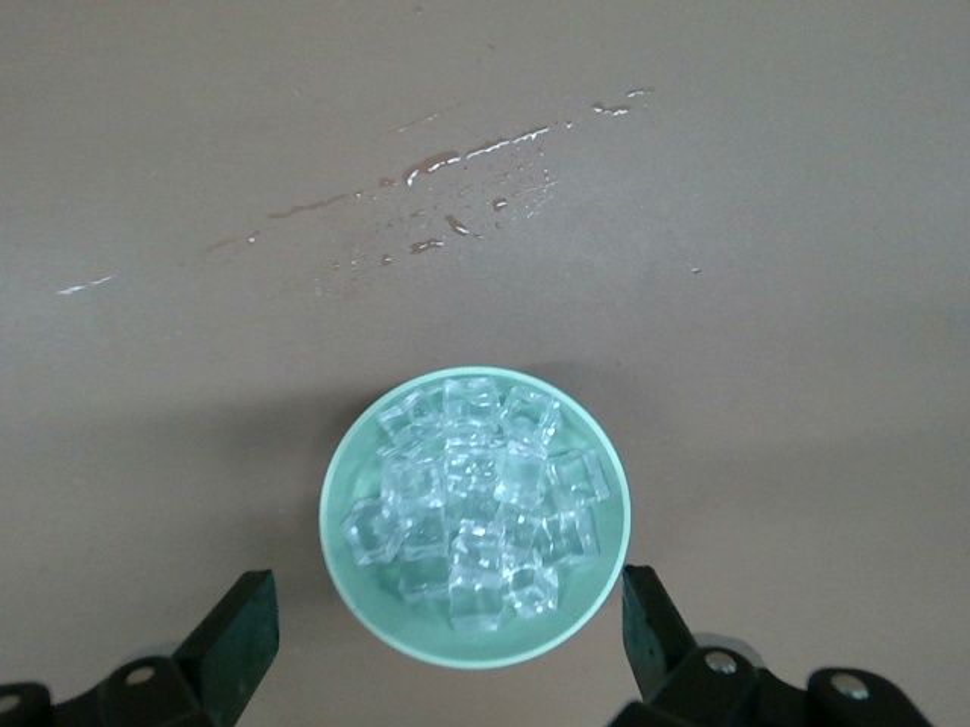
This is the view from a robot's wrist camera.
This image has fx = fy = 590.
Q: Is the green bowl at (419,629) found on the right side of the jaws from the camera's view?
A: Nope
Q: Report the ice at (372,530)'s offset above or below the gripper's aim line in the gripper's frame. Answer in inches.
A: 1.1 in down
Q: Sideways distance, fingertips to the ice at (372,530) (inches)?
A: 1.7 in to the left
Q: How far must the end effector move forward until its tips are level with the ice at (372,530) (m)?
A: 0.105 m
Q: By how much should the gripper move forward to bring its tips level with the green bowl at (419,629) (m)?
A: 0.100 m
